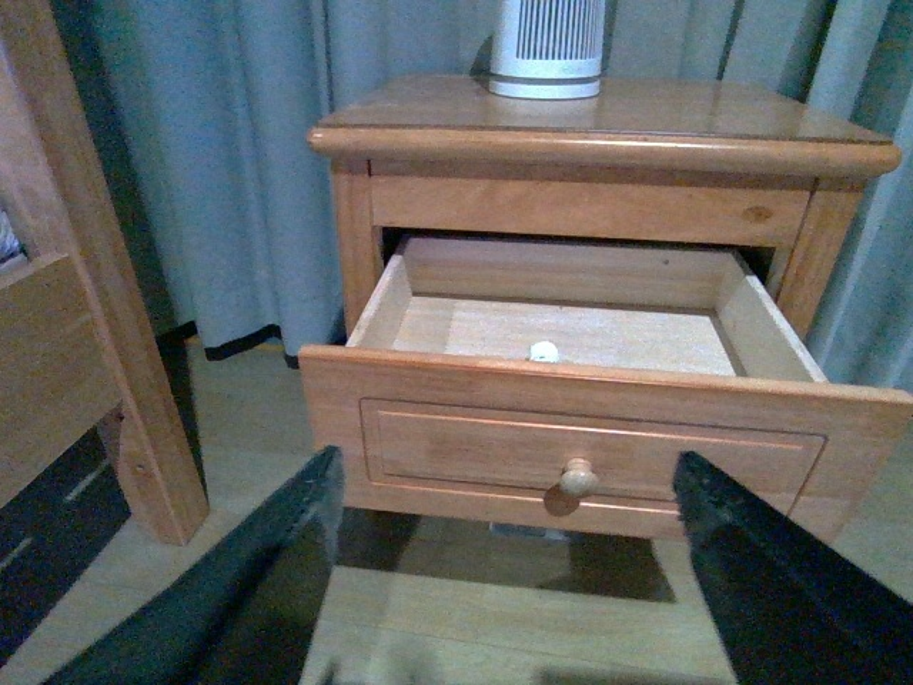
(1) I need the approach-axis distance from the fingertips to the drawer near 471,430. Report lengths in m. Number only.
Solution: 0.223
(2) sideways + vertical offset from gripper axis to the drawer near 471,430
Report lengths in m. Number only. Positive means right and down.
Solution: [0.002, 0.165]
